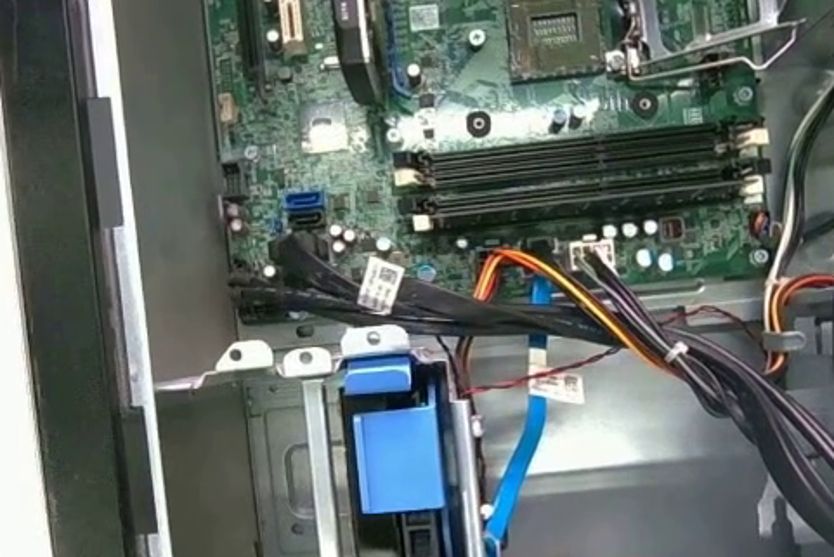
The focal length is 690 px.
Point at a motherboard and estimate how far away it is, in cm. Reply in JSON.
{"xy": [439, 96], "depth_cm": 31.4}
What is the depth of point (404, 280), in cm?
24.8
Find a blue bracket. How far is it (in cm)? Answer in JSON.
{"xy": [397, 441], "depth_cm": 17.7}
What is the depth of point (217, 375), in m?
0.18
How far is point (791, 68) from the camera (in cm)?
31.3
